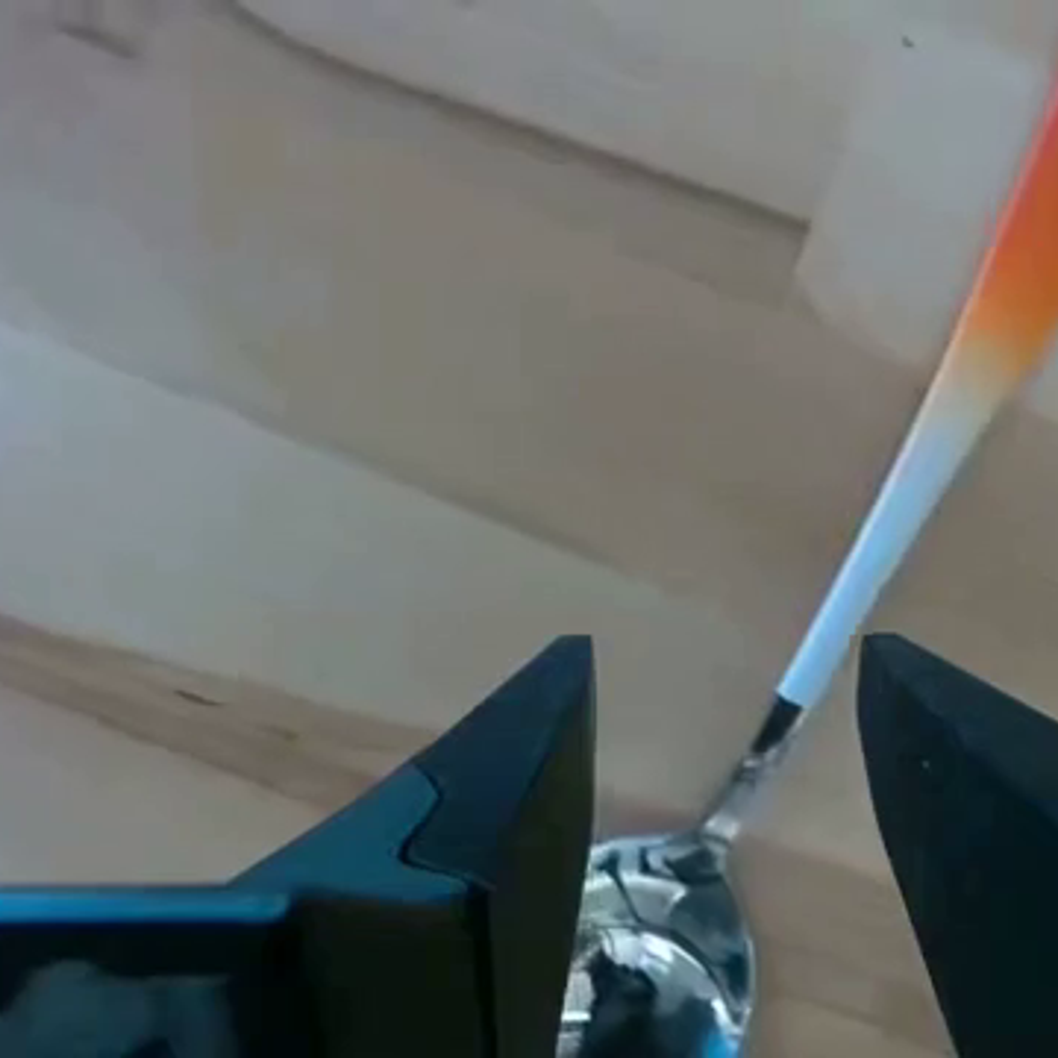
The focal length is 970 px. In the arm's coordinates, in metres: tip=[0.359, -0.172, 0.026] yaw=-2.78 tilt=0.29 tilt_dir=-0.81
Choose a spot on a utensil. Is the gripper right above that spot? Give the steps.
Utensil: pixel (877, 553)
Where the gripper would land: (751, 628)
Offset right in the image ≈ 0.018 m
Offset up in the image ≈ 0.011 m
Image right, in the arm's axes = (cos(yaw), sin(yaw)) = (cos(-2.78), sin(-2.78)) = (-0.935, -0.354)
Image up, in the arm's axes = (-sin(yaw), cos(yaw)) = (0.354, -0.935)
Move = offset right * image right + offset up * image up = 0.018 * (-0.935, -0.354) + 0.011 * (0.354, -0.935) = (-0.013, -0.017) m
New position = tip + move = (0.359, -0.172) + (-0.013, -0.017) = (0.346, -0.189) m
Distance to move = sqrt((-0.013)^2 + (-0.017)^2) = 0.021 m
Lined up (within 0.02 m)? 0.021 >= 0.02, so no
